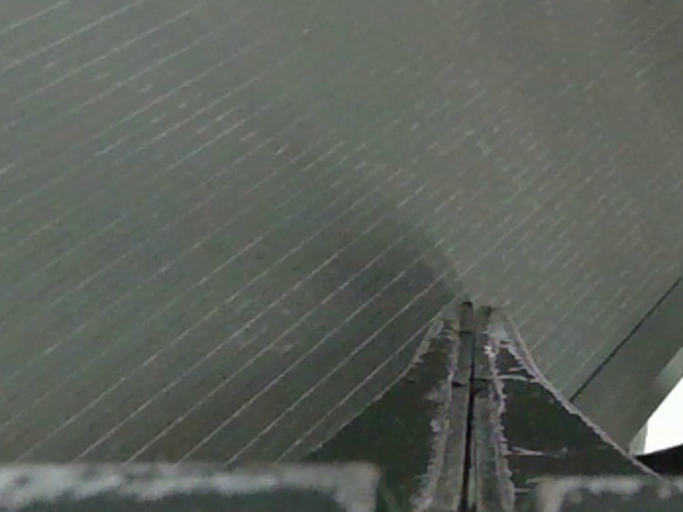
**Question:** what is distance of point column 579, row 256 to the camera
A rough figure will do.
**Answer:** Seen from the camera, point column 579, row 256 lies at a depth of 16 cm.

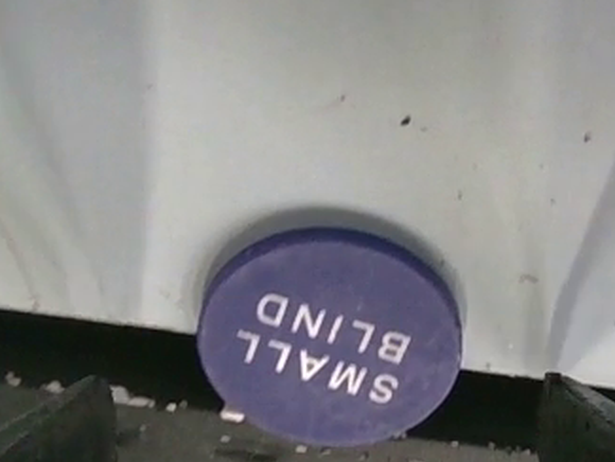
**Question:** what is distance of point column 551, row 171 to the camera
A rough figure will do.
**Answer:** Seen from the camera, point column 551, row 171 lies at a depth of 13 cm.

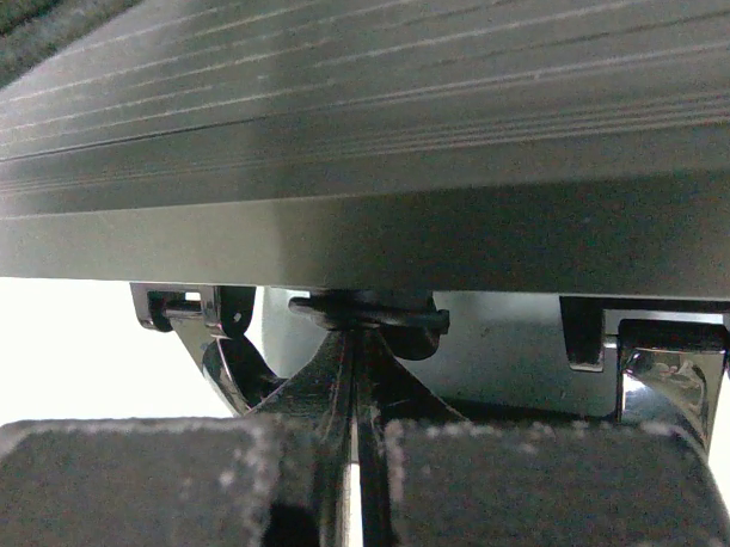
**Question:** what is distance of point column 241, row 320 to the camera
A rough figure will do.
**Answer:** Seen from the camera, point column 241, row 320 lies at a depth of 15 cm.

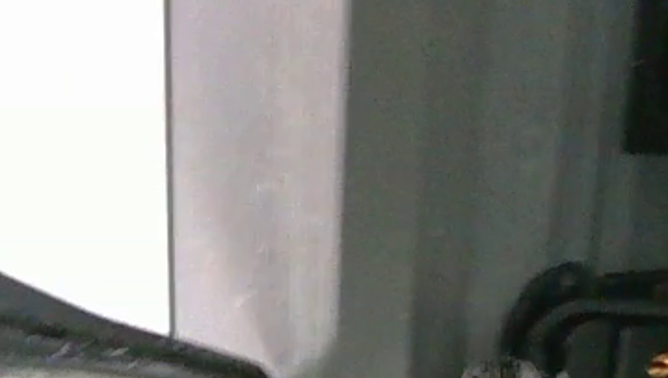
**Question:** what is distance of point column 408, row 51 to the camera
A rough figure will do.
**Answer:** Seen from the camera, point column 408, row 51 lies at a depth of 14 cm.

